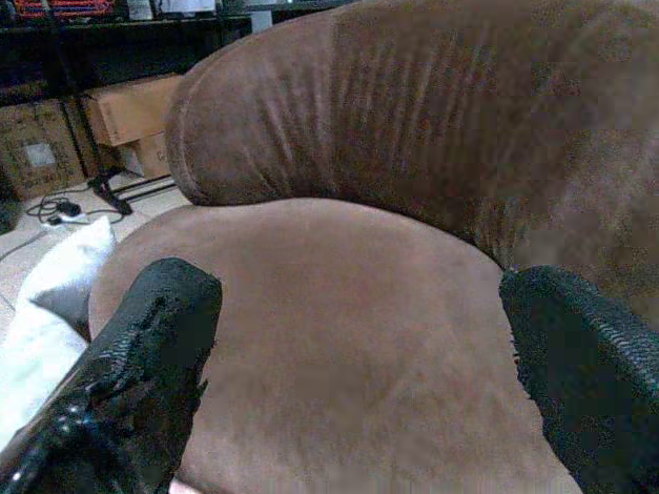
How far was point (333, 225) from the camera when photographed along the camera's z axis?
0.69 meters

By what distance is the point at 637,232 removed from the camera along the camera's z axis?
1.124ft

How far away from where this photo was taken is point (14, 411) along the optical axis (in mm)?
431

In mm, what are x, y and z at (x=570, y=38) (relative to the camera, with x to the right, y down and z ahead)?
(301, -261, 531)

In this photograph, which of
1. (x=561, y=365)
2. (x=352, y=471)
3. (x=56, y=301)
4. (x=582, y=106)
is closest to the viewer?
(x=561, y=365)

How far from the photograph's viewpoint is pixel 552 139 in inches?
19.43

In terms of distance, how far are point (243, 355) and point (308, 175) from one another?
18.39 inches

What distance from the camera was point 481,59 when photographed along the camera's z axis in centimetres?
62.3

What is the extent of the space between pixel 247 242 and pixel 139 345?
22.41 inches

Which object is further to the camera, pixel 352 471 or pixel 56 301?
pixel 56 301

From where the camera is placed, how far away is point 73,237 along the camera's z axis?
2.480ft

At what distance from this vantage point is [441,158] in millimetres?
671

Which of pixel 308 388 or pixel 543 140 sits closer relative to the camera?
pixel 308 388

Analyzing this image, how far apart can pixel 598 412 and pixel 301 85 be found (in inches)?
31.32

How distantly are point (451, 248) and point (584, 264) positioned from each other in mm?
275

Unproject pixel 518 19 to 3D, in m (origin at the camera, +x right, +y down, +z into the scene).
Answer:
(0.267, -0.321, 0.598)

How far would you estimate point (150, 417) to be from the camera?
2.58 inches

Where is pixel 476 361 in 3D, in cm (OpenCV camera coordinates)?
(15.2, 11.7, 44.0)

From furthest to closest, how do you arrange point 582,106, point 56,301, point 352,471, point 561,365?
point 56,301
point 582,106
point 352,471
point 561,365

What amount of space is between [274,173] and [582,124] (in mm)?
535

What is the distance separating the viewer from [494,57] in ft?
2.00

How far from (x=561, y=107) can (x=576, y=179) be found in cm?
12.9

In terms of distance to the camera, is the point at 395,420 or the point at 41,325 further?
the point at 41,325
